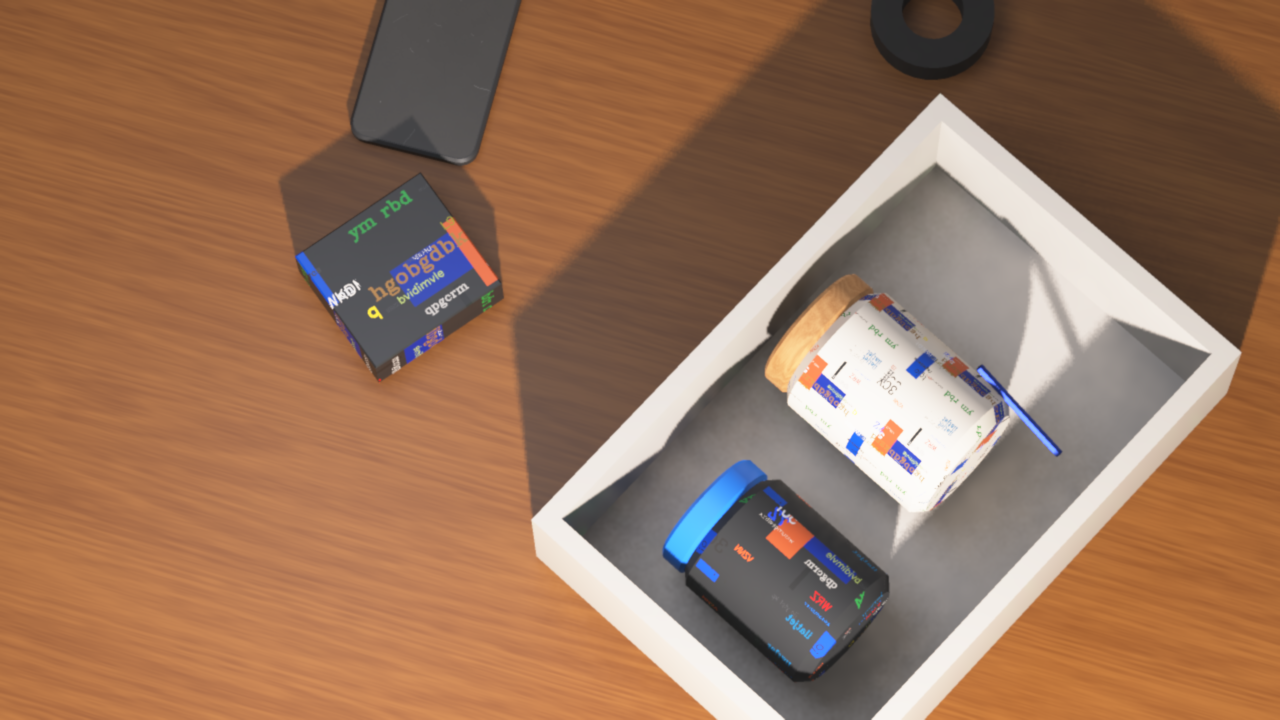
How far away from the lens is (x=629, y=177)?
2613 mm

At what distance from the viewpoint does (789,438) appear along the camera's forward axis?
2.57 meters

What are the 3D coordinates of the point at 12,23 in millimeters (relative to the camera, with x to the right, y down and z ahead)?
(-327, -175, 2641)

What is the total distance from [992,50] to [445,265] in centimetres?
30.9

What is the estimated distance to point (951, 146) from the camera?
256.2cm

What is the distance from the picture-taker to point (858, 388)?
98.56 inches

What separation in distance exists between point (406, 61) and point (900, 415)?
13.12 inches

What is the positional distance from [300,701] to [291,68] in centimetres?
33.6

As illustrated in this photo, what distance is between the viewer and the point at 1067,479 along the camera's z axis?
8.407 feet

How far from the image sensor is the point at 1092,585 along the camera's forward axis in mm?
2550

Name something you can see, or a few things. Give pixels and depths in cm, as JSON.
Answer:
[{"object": "jar", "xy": [776, 571], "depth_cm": 247.9}, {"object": "box", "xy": [399, 277], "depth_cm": 257.0}]

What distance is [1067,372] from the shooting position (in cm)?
257.8

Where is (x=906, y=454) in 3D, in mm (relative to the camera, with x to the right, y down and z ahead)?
(131, 47, 2499)

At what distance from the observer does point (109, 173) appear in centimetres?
261.7

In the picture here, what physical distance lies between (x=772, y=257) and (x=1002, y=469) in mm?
162
